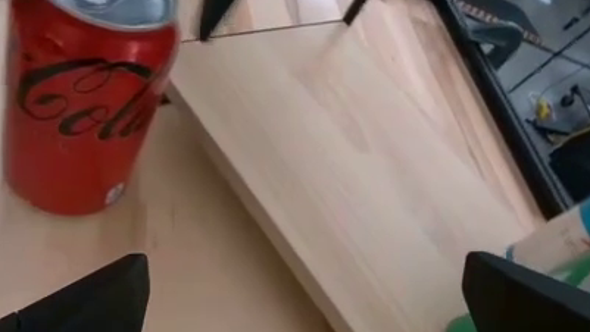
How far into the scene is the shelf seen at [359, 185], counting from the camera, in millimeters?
300

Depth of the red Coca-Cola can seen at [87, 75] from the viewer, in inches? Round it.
7

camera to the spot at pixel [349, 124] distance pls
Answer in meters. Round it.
0.33

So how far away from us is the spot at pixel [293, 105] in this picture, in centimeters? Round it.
31

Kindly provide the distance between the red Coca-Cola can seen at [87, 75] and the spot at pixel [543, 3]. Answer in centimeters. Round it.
426

